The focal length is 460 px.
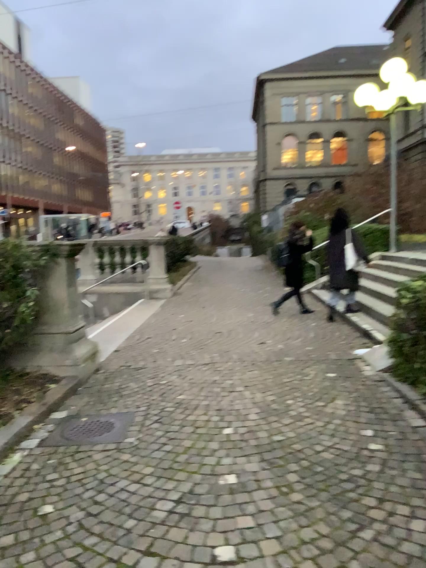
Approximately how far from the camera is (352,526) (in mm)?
2229

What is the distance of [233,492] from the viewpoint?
8.51 ft

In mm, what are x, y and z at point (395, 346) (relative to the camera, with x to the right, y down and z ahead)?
(1724, 645, 4375)

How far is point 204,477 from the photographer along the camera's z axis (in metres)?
2.78

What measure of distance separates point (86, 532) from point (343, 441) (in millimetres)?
1738

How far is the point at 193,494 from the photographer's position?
2.59m

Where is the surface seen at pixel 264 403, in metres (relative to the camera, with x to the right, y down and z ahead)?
(0.44, 1.07, 3.92)

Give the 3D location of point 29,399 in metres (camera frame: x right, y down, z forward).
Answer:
(-1.66, 1.10, 4.20)

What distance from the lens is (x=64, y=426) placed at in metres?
3.62

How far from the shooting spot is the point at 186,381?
4.53 metres

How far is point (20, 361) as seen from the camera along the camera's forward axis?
4762 millimetres

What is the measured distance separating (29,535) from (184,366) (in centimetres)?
278

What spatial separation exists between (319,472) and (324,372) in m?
2.00

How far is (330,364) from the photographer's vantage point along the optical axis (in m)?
4.98

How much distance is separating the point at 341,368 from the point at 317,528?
2.74 metres

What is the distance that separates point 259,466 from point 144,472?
0.72 metres

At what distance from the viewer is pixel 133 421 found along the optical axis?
3.64 metres
